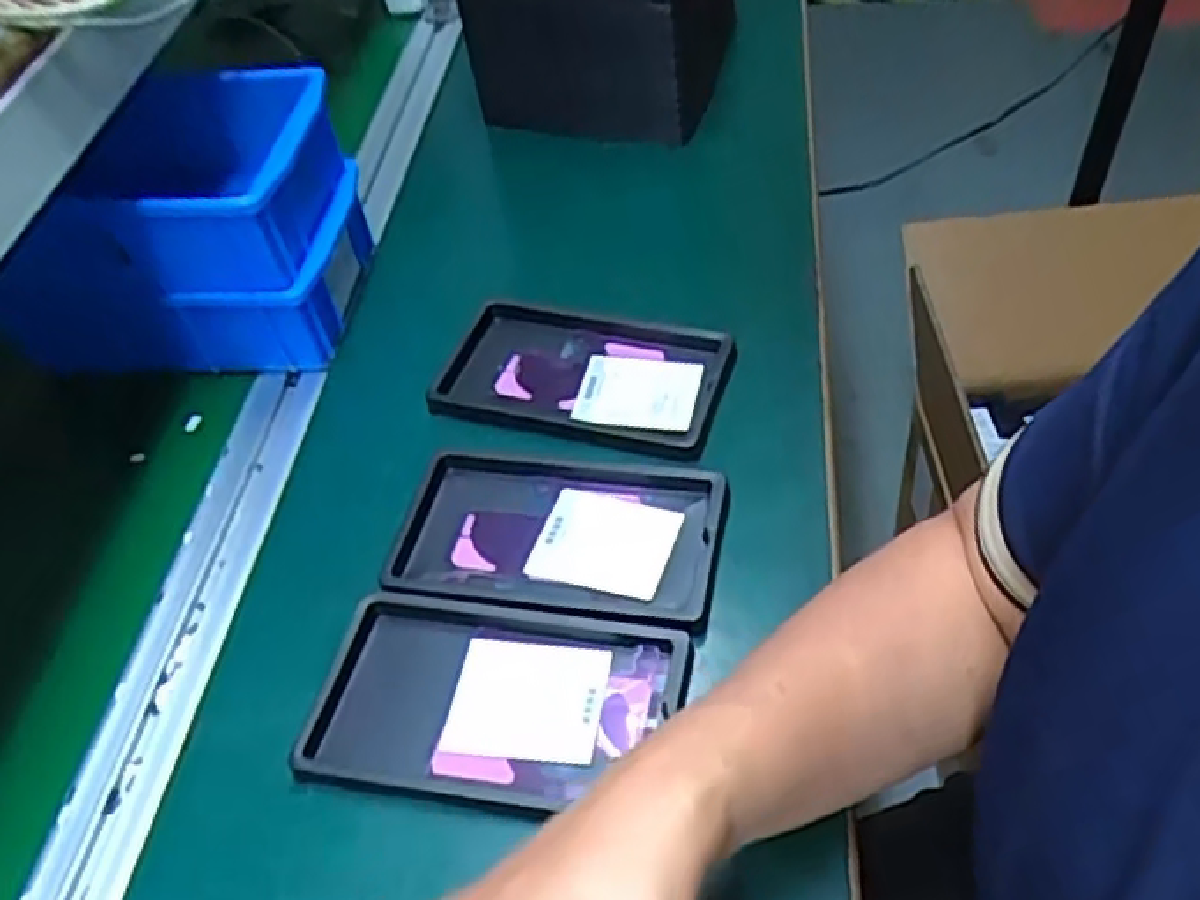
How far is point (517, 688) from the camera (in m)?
0.441
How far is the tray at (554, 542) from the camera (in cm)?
51.0
